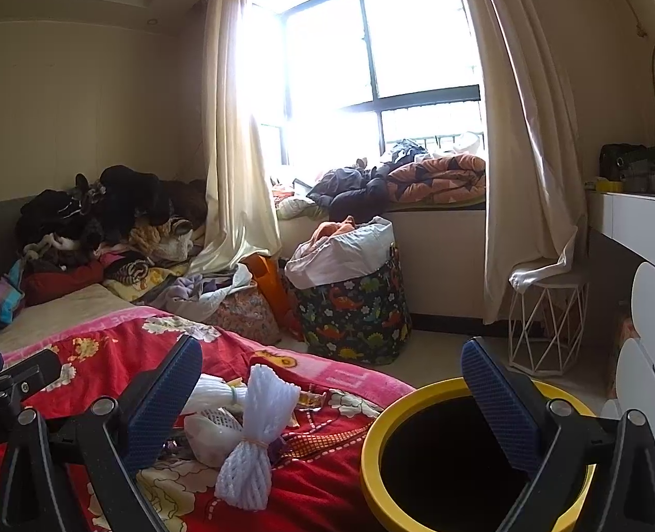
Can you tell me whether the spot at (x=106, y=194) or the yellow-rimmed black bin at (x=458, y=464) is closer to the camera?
I'd say the yellow-rimmed black bin at (x=458, y=464).
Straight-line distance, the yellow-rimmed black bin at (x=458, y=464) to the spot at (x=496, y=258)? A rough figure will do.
Best guess: 3 feet.
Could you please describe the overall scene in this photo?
This is a cluttered bedroom with a bright window, and clothes and fabric are heaped on the bed and the windowsill. A patterned bag stuffed with items stands on the floor below the window. In the foreground, white mesh-like bundles lie on the bedding near a round bin, with robotic gripper parts at the edges.
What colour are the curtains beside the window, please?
The curtains are cream.
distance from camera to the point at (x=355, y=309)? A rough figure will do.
4 feet from the camera.
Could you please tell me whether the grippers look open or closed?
They appear open.
